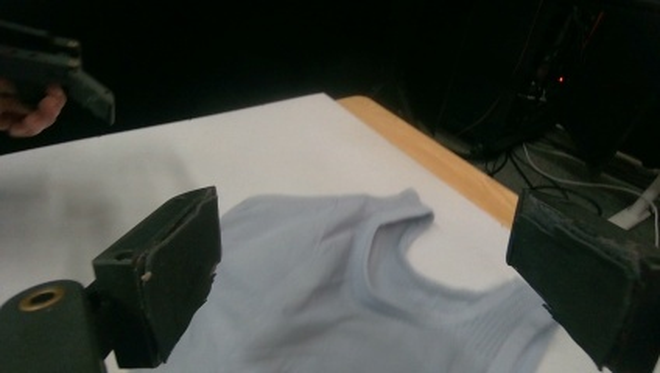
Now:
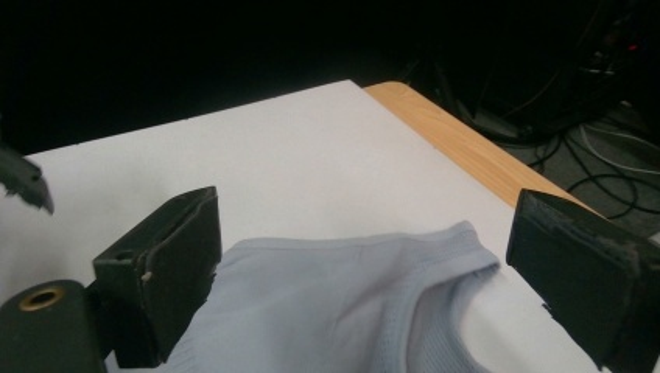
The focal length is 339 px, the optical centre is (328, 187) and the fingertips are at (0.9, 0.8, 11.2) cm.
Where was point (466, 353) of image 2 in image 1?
[420, 277]
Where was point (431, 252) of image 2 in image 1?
[385, 206]
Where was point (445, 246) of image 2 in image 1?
[395, 203]
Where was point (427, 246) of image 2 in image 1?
[383, 202]
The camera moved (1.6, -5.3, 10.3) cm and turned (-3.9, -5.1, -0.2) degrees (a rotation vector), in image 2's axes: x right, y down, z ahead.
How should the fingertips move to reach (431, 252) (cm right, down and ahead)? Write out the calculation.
Same point in image 1: (385, 206)
Lens distortion: small
Corrected for the turn = (385, 206) rotated by (3.9, 5.1, 0.2) degrees = (416, 183)
Disparity in y = 183 − 252 = -69 px
Pixels from centre = 183 − 187 = -4 px
Depth = (focal length × move down − pixels from centre × move ahead) / disparity = (339 × (-5.3) − (-4) × 10.3) / (-69) = (-1796.7 − (-41.2)) / (-69) = -1755.5 / (-69) = 25.4 cm
Right of the camera = (x − centre x) × depth / focal length = (431 − 328) × 25.4 / 339 = 7.7 cm
Down from the camera = (y − centre y) × depth / focal length = (252 − 187) × 25.4 / 339 = 4.9 cm
From the fingertips = (right, down, depth) − fingertips = (7.7, 4.9, 25.4) − (0.9, 0.8, 11.2) = (6.8, 4.1, 14.2) cm
Would the fingertips close on that exact spot? no
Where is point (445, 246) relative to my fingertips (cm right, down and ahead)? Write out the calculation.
Same point in image 1: (395, 203)
Lens distortion: small
Corrected for the turn = (395, 203) rotated by (3.9, 5.1, 0.2) degrees = (427, 180)
Disparity in y = 180 − 246 = -66 px
Pixels from centre = 180 − 187 = -7 px
Depth = (focal length × move down − pixels from centre × move ahead) / disparity = (339 × (-5.3) − (-7) × 10.3) / (-66) = (-1796.7 − (-72.1)) / (-66) = -1724.6 / (-66) = 26.1 cm
Right of the camera = (x − centre x) × depth / focal length = (445 − 328) × 26.1 / 339 = 9.0 cm
Down from the camera = (y − centre y) × depth / focal length = (246 − 187) × 26.1 / 339 = 4.5 cm
From the fingertips = (right, down, depth) − fingertips = (9.0, 4.5, 26.1) − (0.9, 0.8, 11.2) = (8.1, 3.7, 14.9) cm
Would the fingertips close on that exact spot? no
